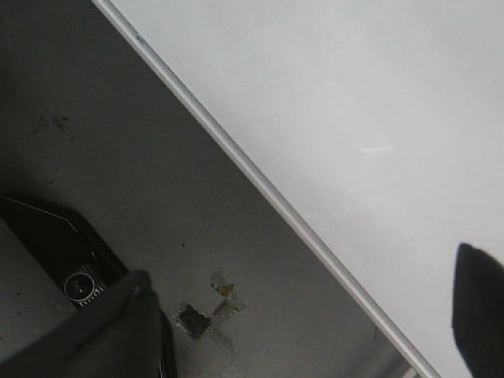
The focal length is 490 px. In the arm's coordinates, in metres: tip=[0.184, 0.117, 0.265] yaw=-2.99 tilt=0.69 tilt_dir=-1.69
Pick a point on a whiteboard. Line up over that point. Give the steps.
Whiteboard: pixel (381, 62)
Where the gripper would land: (209, 320)
Offset right in the picture ≈ 0.094 m
Offset up in the picture ≈ 0.173 m
Picture right, in the arm's axes = (cos(yaw), sin(yaw)) = (cos(-2.99), sin(-2.99)) = (-0.989, -0.151)
Picture up, in the arm's axes = (-sin(yaw), cos(yaw)) = (0.151, -0.989)
Move = offset right × picture right + offset up × picture up = 0.094 × (-0.989, -0.151) + 0.173 × (0.151, -0.989) = (-0.067, -0.185) m
New position = tip + move = (0.184, 0.117) + (-0.067, -0.185) = (0.117, -0.068) m
Distance to move = √((-0.067)² + (-0.185)²) = 0.197 m
Already lined up (within 0.02 m)? 0.197 ≥ 0.02, so no
